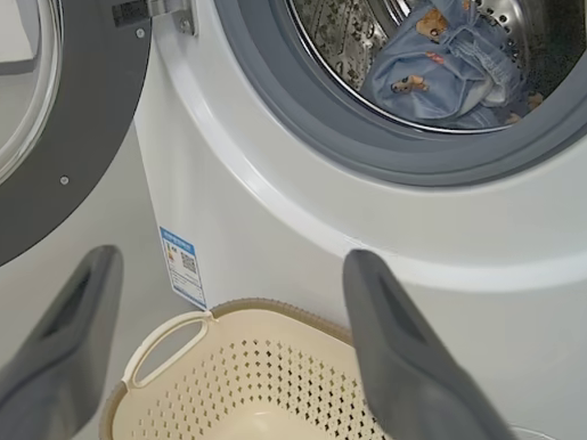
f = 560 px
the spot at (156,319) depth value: 72.5 cm
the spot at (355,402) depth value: 54.1 cm
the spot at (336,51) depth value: 56.0 cm
